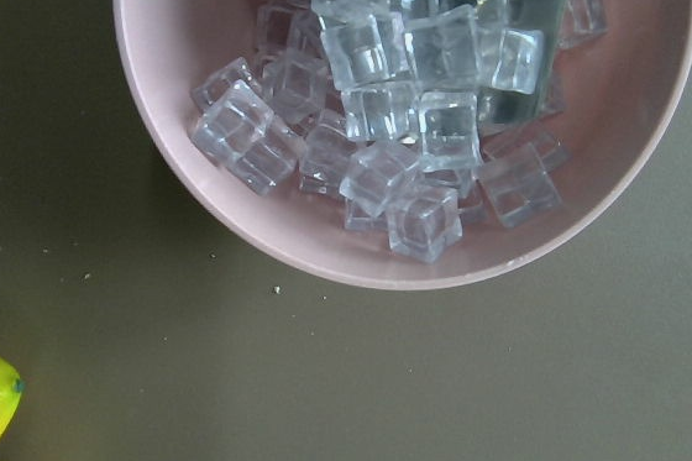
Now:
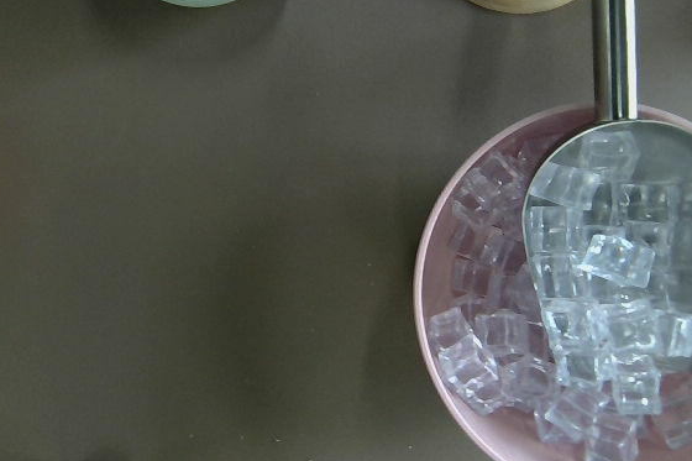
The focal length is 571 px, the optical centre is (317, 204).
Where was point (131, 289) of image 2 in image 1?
out of view
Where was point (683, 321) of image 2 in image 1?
[523, 38]
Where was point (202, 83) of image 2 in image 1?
out of view
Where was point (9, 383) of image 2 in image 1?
out of view
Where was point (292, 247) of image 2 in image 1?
[48, 2]
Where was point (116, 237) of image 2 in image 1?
out of view
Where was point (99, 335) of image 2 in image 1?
out of view
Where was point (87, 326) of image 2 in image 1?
out of view
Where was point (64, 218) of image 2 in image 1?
out of view
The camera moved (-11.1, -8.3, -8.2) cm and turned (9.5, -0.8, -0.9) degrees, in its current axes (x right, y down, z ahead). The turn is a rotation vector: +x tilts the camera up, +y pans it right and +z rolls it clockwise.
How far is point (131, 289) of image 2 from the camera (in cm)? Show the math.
Match in image 1: out of view, so can't triangulate
Depth ≈ 37.4 cm
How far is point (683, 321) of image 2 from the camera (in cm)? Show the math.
Match in image 1: (523, 38)
Lens distortion: small
Without the rotation = (523, 38) rotated by (-9.5, 0.8, 0.9) degrees = (527, 139)
Disparity in y = 139 − 321 = -182 px
Pixels from centre = 139 − 204 = -65 px
Depth = (focal length × move down − pixels from centre × move ahead) ÷ disparity = (571 × (-8.3) − (-65) × (-8.2)) ÷ (-182) = (-4739.3 − 533) ÷ (-182) = -5272.3 ÷ (-182) = 29.0 cm
